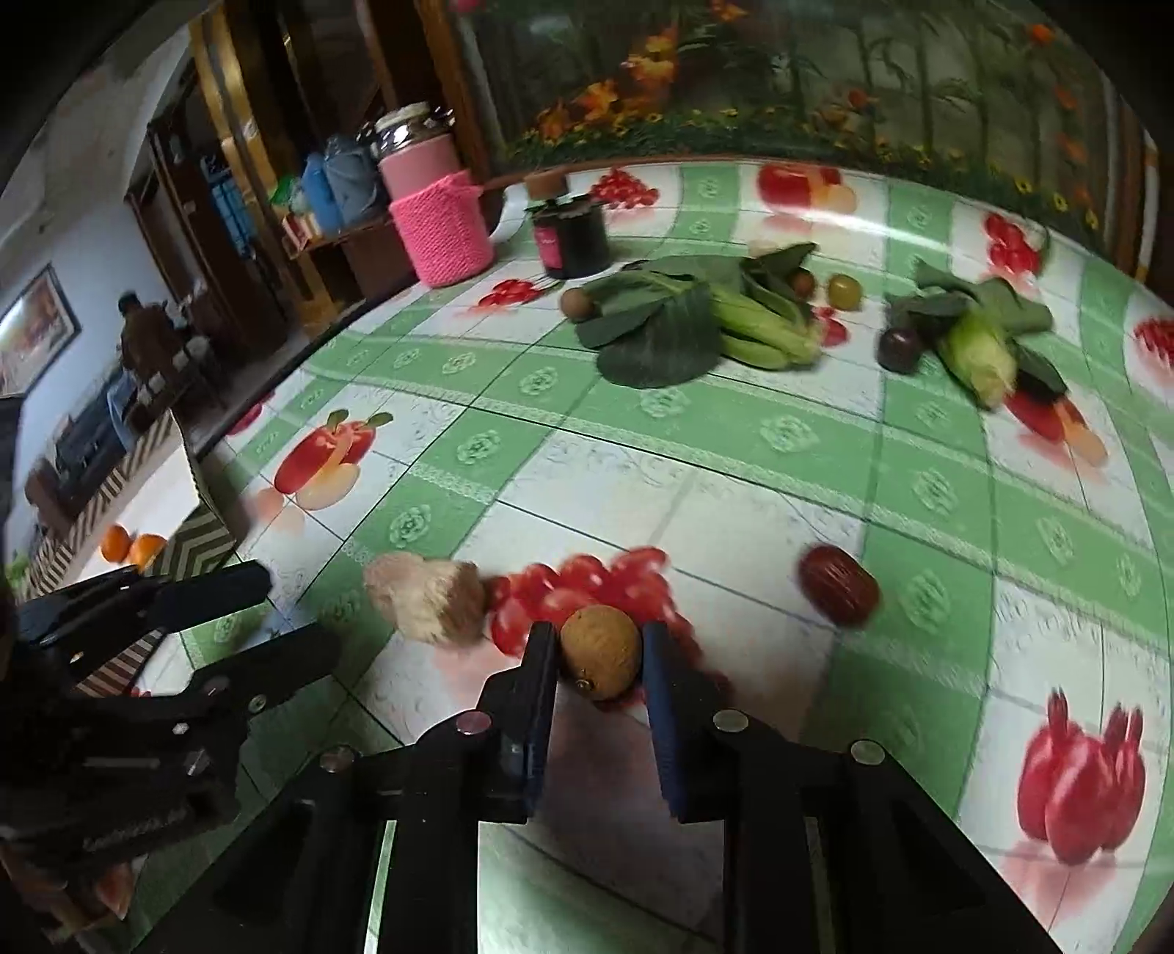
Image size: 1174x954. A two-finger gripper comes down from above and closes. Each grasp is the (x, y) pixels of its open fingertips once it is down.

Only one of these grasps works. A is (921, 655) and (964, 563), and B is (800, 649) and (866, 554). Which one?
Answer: B

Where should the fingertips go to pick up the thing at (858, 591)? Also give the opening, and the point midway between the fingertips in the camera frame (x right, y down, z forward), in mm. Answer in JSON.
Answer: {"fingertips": [[795, 633], [864, 562]], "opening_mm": 36, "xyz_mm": [75, 23, 125]}

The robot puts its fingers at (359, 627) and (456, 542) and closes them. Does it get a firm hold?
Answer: Yes

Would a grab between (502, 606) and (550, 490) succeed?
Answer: No

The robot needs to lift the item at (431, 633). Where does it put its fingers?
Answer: [[395, 666], [456, 547]]

